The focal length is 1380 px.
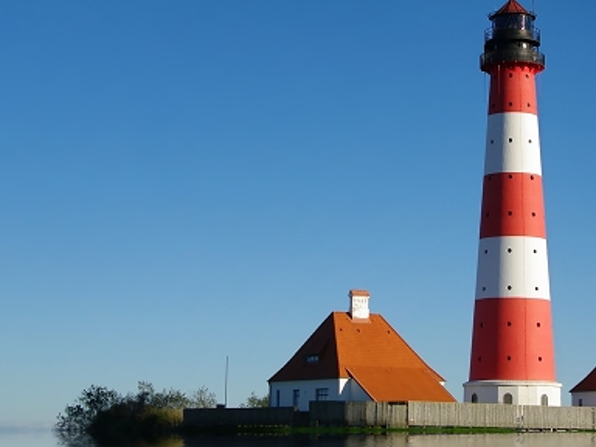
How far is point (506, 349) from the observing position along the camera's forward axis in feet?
202

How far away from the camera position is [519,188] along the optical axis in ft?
201

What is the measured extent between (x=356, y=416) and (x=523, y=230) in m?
11.2

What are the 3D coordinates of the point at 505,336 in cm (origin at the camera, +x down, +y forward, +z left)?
(506, 6159, -931)

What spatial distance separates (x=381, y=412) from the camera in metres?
58.8

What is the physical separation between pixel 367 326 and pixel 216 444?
1642 cm

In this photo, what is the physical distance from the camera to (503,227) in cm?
6115

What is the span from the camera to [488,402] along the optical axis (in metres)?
62.0

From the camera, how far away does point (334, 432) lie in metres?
58.9

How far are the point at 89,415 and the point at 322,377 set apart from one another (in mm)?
14762

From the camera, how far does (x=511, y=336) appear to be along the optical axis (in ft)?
202

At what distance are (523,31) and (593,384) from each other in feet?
67.7

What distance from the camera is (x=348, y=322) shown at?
6614 cm

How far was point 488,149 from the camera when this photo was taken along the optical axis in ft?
205

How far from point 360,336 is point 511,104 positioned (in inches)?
517

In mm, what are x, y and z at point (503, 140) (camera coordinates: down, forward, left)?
(-3746, 61962, -9297)

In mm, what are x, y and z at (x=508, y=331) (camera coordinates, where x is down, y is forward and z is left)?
(4845, 61518, -9440)

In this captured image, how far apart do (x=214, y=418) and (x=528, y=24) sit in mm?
23520
